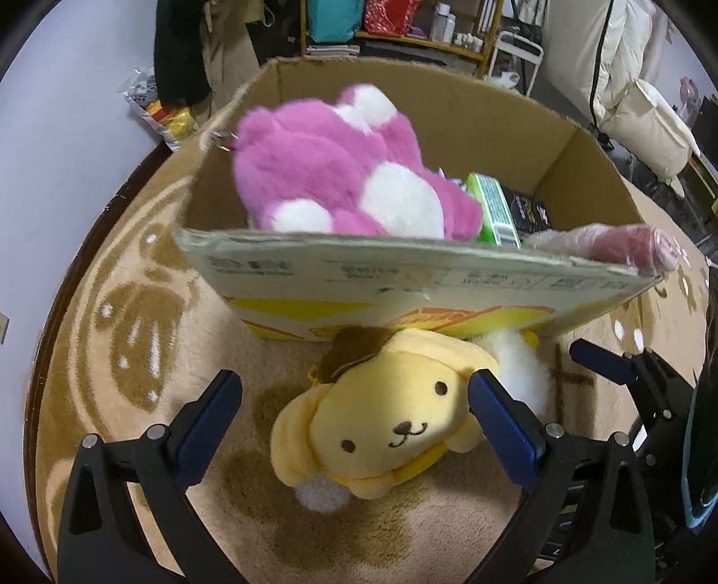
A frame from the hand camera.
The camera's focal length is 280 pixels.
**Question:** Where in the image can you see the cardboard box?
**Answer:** <404, 282>

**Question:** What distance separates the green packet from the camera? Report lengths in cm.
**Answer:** 15.0 cm

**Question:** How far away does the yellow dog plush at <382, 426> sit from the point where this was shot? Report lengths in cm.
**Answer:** 10.6 cm

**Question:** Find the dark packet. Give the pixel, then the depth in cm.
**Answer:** <530, 210>, 19.5 cm

